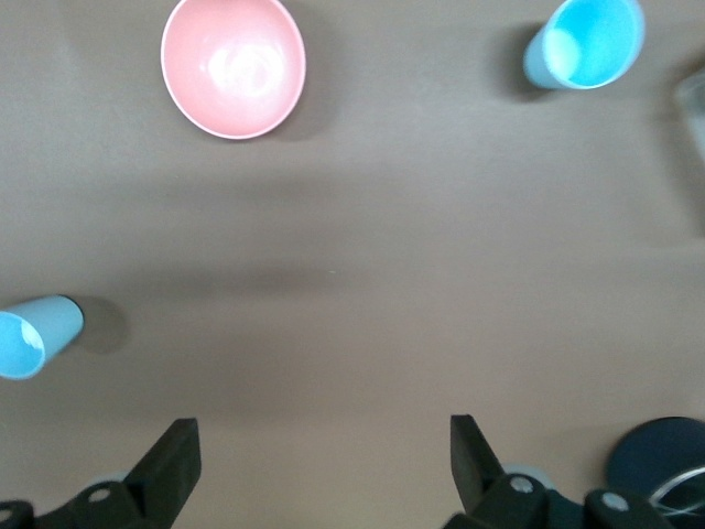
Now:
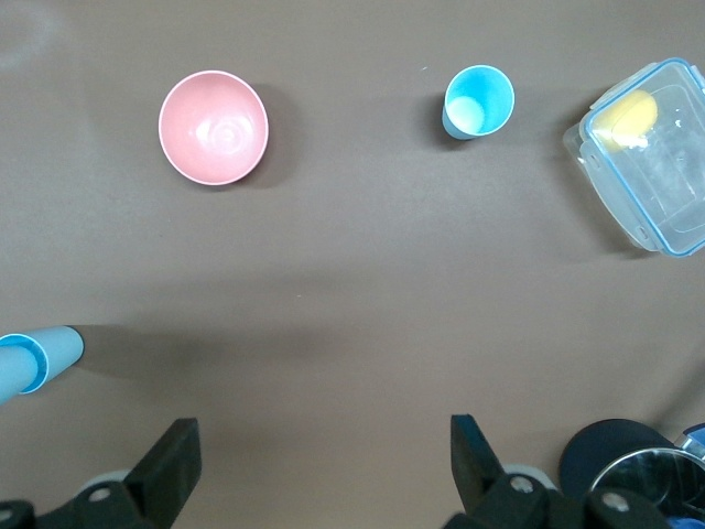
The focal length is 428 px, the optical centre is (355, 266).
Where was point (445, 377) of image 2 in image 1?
[494, 366]
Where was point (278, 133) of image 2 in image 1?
[313, 70]
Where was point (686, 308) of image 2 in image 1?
out of view
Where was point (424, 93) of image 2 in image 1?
[506, 22]
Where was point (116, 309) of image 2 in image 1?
[118, 278]
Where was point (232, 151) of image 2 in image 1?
[255, 92]
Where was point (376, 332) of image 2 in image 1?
[420, 315]
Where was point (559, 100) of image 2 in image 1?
[680, 38]
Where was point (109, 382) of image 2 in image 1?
[115, 358]
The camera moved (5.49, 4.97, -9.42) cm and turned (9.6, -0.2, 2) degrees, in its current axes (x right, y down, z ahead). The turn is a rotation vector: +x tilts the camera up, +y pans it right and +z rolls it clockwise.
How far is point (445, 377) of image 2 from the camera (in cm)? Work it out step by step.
Match in image 1: (494, 366)
Lens distortion: small
Without the rotation = (494, 366) rotated by (-9.6, 0.2, -2) degrees = (508, 440)
Disparity in x = 508 − 445 = 63 px
Pixels from centre = 508 − 355 = 153 px
Depth = (focal length × move right − pixels from centre × move ahead) / disparity = (428 × 5.49 − 153 × (-9.42)) / 63 = (2349.72 − (-1441.26)) / 63 = 3790.98 / 63 = 60.2 cm
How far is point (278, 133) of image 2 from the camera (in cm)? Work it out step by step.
Match in image 1: (313, 70)
Lens distortion: small
Without the rotation = (313, 70) rotated by (-9.6, 0.2, -2) degrees = (312, 153)
Disparity in x = 312 − 278 = 34 px
Pixels from centre = 312 − 355 = -43 px
Depth = (focal length × move right − pixels from centre × move ahead) / disparity = (428 × 5.49 − (-43) × (-9.42)) / 34 = (2349.72 − 405.06) / 34 = 1944.66 / 34 = 57.2 cm
